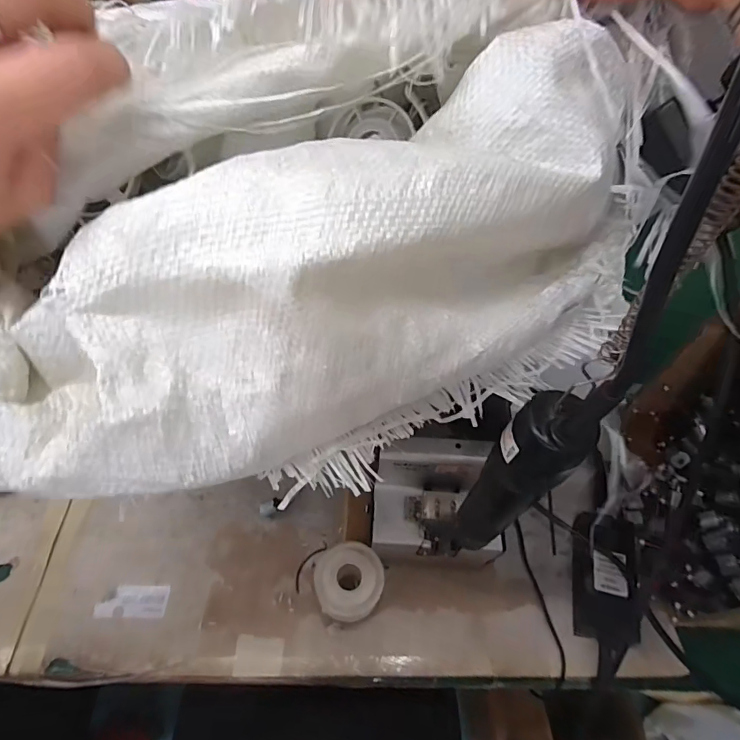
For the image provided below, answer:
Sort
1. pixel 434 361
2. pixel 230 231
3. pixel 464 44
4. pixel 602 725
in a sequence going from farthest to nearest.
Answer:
pixel 602 725, pixel 464 44, pixel 434 361, pixel 230 231

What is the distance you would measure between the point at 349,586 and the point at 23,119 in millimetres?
397

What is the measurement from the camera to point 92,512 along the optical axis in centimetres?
49.0

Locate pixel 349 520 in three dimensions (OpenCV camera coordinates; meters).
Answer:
(-0.022, 0.161, 0.490)

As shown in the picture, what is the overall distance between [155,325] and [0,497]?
1.576 ft

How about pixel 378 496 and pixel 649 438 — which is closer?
pixel 378 496

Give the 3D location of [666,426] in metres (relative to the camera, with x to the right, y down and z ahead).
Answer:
(0.340, 0.065, 0.539)

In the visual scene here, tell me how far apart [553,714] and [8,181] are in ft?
3.404

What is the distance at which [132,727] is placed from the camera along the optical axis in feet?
2.699

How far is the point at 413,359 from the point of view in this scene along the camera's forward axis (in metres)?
0.191

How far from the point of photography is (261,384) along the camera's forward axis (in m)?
0.169

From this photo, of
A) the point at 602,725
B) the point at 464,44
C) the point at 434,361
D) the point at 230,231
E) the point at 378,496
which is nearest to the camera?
the point at 230,231

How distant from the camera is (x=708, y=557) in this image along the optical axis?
44.6cm

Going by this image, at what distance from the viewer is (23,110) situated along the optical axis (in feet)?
0.487

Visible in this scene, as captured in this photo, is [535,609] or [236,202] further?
[535,609]

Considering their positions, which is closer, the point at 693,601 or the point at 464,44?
the point at 464,44

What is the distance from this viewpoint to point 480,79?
0.691 ft

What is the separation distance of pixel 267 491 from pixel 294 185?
1.385ft

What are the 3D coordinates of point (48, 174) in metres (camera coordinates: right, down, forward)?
(-0.130, -0.079, 0.185)

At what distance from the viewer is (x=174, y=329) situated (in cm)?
17.4

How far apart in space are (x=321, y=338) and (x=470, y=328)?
7.3 cm

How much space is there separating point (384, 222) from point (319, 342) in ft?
0.156

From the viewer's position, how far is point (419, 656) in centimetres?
44.1
